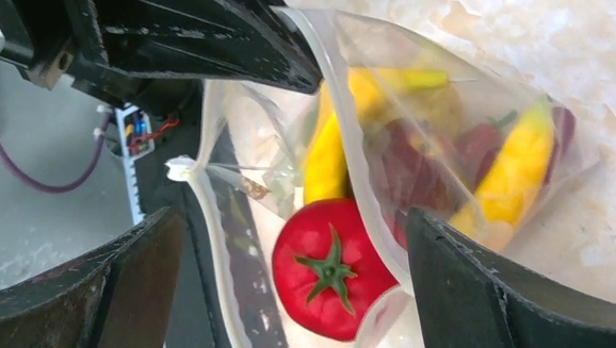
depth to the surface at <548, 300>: 3.1 inches
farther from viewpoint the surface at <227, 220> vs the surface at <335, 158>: The surface at <227, 220>
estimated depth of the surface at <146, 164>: 19.6 inches
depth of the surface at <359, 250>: 9.6 inches
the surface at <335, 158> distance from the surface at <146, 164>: 11.5 inches
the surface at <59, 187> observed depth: 20.5 inches
